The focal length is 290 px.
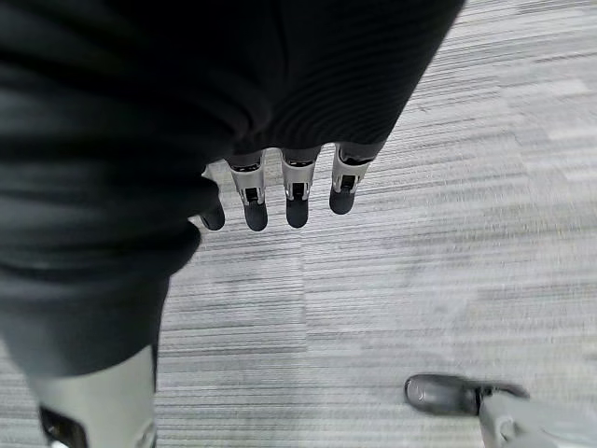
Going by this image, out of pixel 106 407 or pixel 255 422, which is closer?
pixel 106 407

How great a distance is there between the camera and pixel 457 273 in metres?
0.561

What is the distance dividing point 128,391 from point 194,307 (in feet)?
1.931

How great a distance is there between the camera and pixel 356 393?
21.16 inches

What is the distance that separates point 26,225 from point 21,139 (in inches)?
0.56

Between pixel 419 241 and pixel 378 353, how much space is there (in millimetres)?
234

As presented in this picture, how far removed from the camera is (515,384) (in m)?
0.499

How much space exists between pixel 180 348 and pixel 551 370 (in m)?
0.685

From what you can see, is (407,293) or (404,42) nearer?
(404,42)

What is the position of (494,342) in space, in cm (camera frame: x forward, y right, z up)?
(52.1, 37.7, -18.6)

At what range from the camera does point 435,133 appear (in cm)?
64.7

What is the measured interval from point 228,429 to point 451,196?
0.638 metres

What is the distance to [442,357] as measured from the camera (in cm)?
52.9

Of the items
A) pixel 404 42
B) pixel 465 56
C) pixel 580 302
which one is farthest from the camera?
pixel 465 56

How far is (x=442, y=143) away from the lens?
0.638 meters

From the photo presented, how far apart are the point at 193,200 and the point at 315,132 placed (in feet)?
0.148

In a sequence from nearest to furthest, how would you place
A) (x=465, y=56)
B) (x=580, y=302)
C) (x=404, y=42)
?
1. (x=404, y=42)
2. (x=580, y=302)
3. (x=465, y=56)

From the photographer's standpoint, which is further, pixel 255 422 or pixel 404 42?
pixel 255 422

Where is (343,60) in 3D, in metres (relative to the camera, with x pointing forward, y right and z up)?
(0.063, 0.013, 0.038)

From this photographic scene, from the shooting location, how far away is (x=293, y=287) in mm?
606

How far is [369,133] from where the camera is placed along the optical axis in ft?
0.329

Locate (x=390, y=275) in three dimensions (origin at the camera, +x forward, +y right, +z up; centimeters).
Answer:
(57.9, 21.1, -7.5)

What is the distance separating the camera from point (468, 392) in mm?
471
